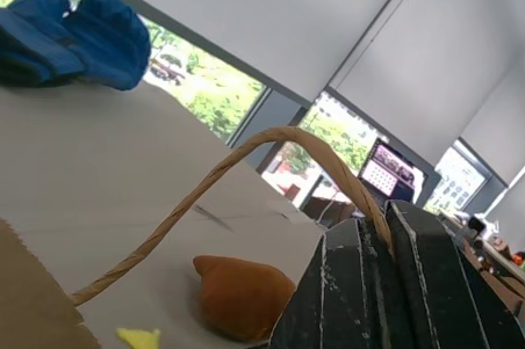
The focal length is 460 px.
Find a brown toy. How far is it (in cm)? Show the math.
Pixel: (244, 296)
Opposite edges: (231, 336), (246, 261)
Apparent size = sqrt((246 - 231)^2 + (336 - 261)^2) = 76 px
True size ≈ 6.0 cm
Depth = focal length * true size / apparent size = 460 * 6.0 / 76 = 36.3 cm
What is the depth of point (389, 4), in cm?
167.8
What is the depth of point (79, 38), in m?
0.60
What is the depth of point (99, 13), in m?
0.60
